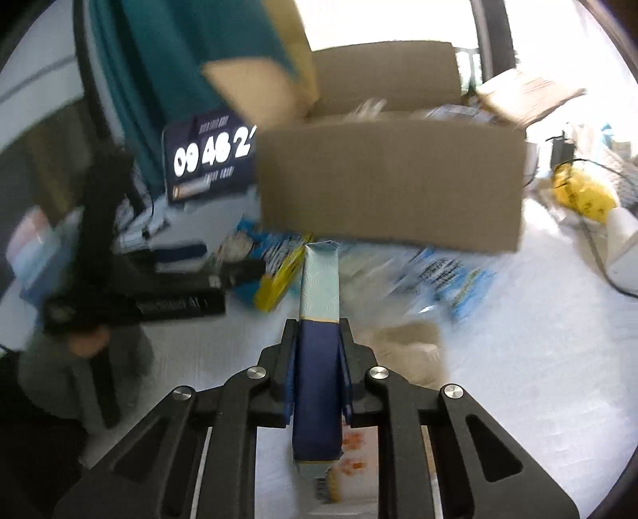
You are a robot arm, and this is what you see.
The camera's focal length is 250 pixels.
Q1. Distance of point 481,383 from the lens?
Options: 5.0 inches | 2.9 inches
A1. 5.0 inches

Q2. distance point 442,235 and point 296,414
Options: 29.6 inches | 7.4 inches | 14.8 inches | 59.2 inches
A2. 7.4 inches

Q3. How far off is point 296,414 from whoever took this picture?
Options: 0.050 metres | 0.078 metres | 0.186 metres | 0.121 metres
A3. 0.078 metres

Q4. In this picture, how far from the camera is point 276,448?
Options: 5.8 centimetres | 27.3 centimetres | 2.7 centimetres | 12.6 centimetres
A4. 12.6 centimetres

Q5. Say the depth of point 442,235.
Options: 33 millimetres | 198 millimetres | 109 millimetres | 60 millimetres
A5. 198 millimetres

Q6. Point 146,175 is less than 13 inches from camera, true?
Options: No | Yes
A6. No

